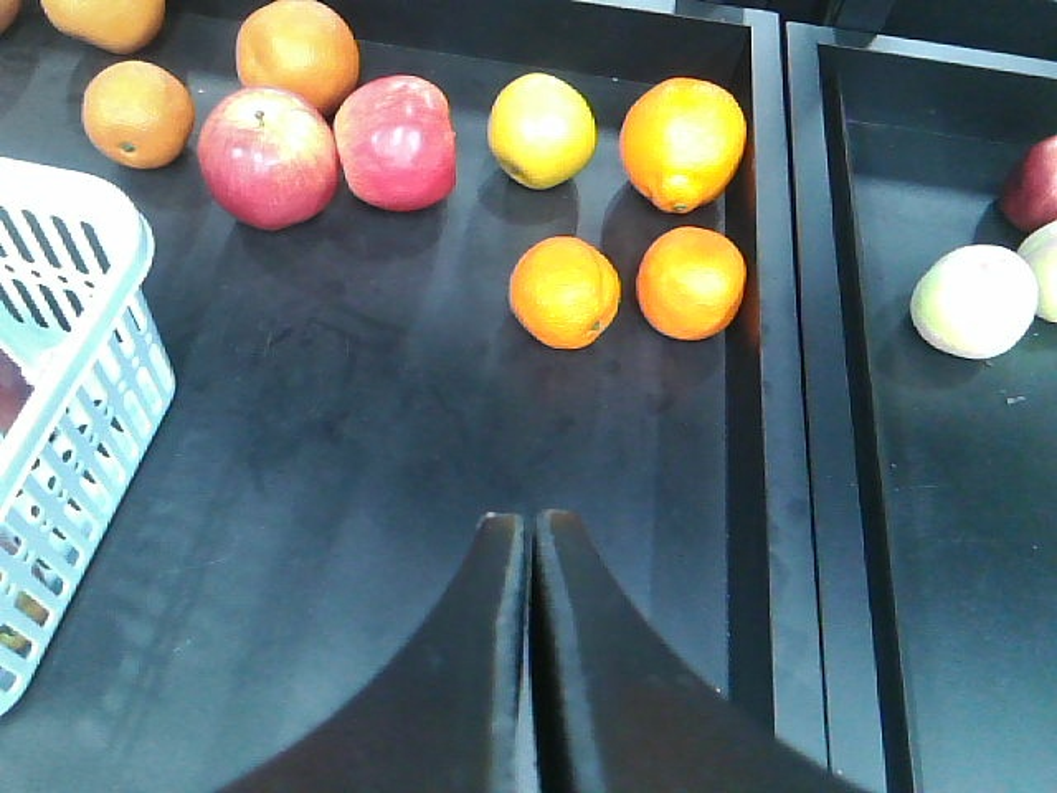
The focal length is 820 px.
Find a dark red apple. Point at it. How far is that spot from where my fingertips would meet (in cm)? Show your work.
Where the fingertips would meet: at (529, 572), depth ≈ 12.0 cm
Dark red apple: at (393, 132), depth ≈ 56.4 cm
Ahead = object depth - fingertip depth = 56.4 - 12.0 = 44.4 cm
Right of the fingertips ≈ -9.3 cm
Down from the fingertips ≈ -19.2 cm
Distance = √(ahead² + right² + down²) = √(44.4² + (-9.3)² + (-19.2)²) = 49.3 cm
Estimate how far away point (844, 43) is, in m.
0.680
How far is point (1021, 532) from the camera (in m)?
0.524
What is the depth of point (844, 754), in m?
0.386
